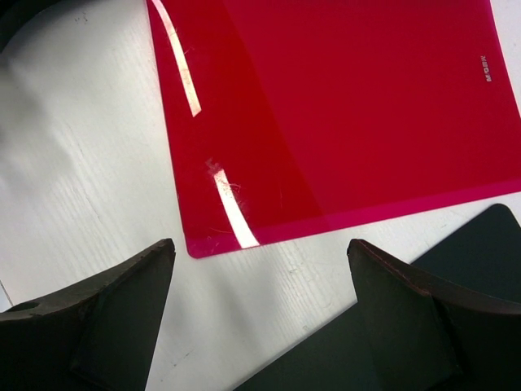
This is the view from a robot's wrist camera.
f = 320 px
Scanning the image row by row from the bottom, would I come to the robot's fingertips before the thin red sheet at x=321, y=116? yes
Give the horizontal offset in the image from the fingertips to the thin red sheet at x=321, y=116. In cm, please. right 4.7 centimeters
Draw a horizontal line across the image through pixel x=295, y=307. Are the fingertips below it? no
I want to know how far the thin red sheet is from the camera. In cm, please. 24.7 centimeters
